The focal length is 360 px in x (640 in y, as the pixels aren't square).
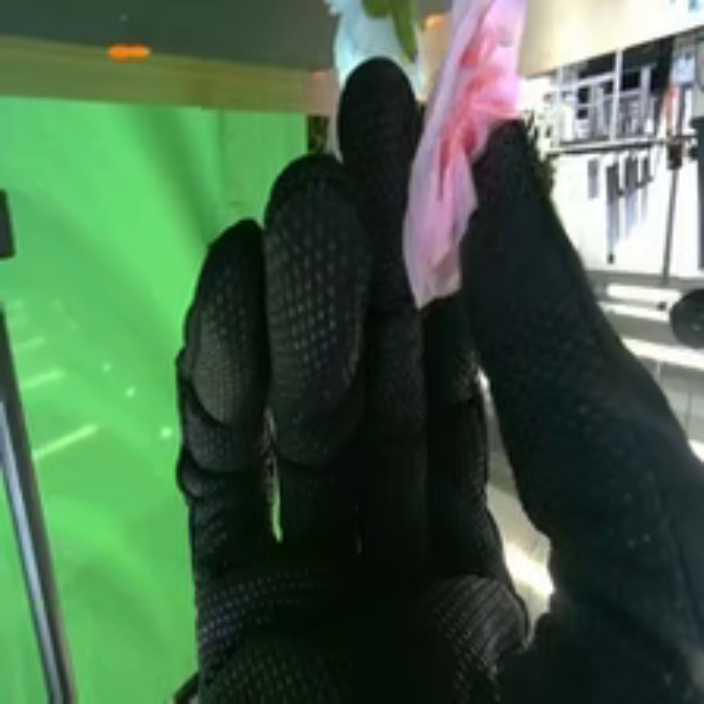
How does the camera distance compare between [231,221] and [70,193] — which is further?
[231,221]

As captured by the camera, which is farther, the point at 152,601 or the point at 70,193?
the point at 152,601

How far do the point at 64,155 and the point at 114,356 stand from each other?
330 millimetres

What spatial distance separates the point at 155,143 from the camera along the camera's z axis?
3.471 feet

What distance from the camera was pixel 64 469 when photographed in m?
1.015

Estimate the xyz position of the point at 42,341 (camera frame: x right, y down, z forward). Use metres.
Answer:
(-0.838, -0.013, 0.941)

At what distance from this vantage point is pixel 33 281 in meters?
0.912

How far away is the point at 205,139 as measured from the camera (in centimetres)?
115.0

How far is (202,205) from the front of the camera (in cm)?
116.6

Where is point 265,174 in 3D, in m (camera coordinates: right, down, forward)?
(-0.328, -0.359, 1.290)

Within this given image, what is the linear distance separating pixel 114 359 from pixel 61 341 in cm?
12.9

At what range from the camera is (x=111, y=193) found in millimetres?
1000

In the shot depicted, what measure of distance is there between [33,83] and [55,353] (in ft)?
3.067

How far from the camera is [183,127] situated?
110.5 cm

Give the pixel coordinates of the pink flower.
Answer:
(463, 149)

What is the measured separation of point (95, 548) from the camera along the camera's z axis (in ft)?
3.591

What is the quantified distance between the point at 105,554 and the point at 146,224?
60.2 centimetres
